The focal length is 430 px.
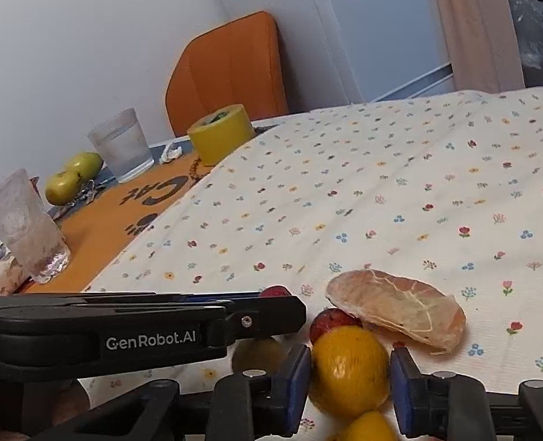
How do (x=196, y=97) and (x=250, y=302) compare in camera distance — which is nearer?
(x=250, y=302)

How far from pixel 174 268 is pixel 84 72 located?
107.4 centimetres

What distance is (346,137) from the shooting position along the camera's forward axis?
435 millimetres

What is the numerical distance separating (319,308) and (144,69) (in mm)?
1213

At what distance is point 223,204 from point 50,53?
105.4 centimetres

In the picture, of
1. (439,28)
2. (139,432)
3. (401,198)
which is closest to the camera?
(139,432)

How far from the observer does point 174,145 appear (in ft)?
2.182

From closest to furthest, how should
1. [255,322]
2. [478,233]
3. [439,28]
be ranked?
1. [255,322]
2. [478,233]
3. [439,28]

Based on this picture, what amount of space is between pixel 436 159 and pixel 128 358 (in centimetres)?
26.2

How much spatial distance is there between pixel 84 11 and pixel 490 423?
1383mm

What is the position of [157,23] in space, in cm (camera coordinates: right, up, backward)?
(-37.9, 61.5, -121.0)

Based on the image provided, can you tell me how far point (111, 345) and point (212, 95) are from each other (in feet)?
3.842

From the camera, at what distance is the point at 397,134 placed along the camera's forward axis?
396mm

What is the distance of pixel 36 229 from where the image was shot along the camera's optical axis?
45.1 cm

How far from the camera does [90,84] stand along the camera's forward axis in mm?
1173

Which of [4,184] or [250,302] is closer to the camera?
[250,302]

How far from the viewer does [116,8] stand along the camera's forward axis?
1.136m

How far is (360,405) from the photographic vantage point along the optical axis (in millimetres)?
130

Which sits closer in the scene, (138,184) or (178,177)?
(178,177)

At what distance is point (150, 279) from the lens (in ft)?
1.106

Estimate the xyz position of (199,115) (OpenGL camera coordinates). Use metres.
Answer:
(-0.226, 0.319, -1.272)

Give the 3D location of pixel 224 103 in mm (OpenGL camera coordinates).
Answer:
(-142, 337, -1204)

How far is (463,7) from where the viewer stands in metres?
0.961
